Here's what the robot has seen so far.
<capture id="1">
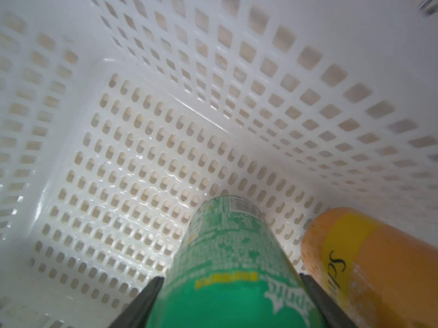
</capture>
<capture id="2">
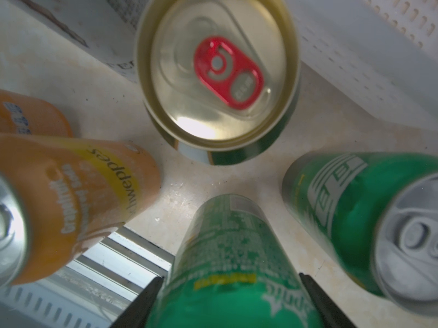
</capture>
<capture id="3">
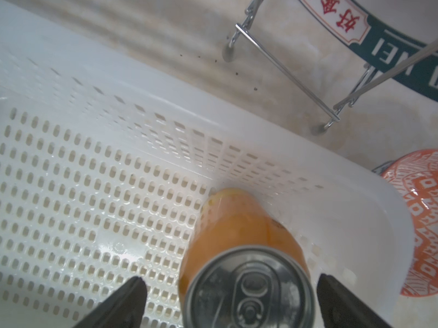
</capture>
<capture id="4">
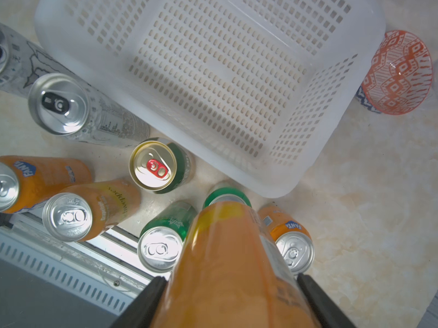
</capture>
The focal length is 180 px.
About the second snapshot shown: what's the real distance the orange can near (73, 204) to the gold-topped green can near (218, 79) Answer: Approximately 8.2 centimeters
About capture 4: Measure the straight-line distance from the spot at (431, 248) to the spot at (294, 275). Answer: Approximately 34.3 centimeters
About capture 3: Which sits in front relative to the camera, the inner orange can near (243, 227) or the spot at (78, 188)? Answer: The inner orange can near (243, 227)
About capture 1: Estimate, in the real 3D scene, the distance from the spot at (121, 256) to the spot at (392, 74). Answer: Approximately 20.2 centimeters
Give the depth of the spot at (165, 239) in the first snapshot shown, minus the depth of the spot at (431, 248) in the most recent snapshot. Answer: -16.3 centimeters
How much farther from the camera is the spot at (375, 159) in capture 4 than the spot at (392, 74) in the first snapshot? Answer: 26.6 centimeters
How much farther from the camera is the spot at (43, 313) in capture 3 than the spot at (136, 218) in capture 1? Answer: 3.5 centimeters
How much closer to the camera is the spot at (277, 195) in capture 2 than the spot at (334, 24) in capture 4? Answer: 7.7 centimeters
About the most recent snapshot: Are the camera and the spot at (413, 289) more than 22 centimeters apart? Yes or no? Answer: Yes
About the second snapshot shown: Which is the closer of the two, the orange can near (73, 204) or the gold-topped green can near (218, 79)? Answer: The gold-topped green can
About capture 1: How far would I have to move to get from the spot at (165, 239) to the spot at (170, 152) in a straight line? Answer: Approximately 7.0 centimeters
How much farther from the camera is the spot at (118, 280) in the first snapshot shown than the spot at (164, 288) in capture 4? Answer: 7.9 centimeters
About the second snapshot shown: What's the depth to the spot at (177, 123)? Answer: Approximately 6.7 centimeters
